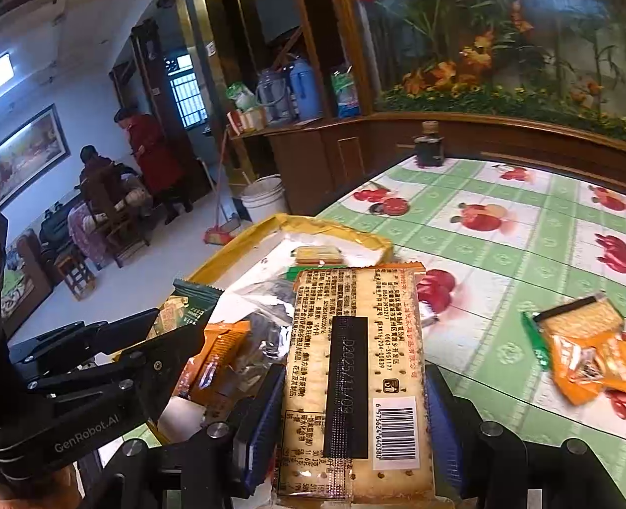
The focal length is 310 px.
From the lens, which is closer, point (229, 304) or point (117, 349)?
point (117, 349)

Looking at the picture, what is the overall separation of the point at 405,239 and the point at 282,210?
5.552 ft

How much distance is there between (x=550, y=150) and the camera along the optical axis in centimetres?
86.3

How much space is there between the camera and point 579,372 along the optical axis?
147 mm

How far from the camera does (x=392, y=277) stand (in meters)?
0.135

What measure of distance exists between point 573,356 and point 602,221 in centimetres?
30.6

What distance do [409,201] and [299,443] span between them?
43.7cm

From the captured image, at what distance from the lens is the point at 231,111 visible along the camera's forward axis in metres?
1.872

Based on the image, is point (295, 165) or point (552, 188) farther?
point (295, 165)

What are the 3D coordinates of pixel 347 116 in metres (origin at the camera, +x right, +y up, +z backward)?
(0.158, 0.717, -1.461)

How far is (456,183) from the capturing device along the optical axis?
48.7cm

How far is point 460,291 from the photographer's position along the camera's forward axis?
280 millimetres

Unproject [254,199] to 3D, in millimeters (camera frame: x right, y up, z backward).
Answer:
(-387, 359, -1956)

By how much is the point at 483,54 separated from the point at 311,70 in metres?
0.883

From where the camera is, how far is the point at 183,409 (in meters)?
0.241

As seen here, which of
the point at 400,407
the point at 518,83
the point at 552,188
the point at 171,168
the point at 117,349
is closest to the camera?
the point at 400,407

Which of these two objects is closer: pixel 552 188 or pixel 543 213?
pixel 543 213

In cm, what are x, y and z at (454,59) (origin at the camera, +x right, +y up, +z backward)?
(54.3, 84.0, -98.6)

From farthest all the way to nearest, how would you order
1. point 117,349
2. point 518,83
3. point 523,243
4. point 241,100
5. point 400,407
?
point 241,100 → point 518,83 → point 523,243 → point 117,349 → point 400,407

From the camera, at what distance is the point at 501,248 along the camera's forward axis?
1.037 ft

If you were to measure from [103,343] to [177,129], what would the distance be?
3.842m

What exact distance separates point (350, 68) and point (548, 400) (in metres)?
1.531

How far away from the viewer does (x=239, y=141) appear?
2.040 metres
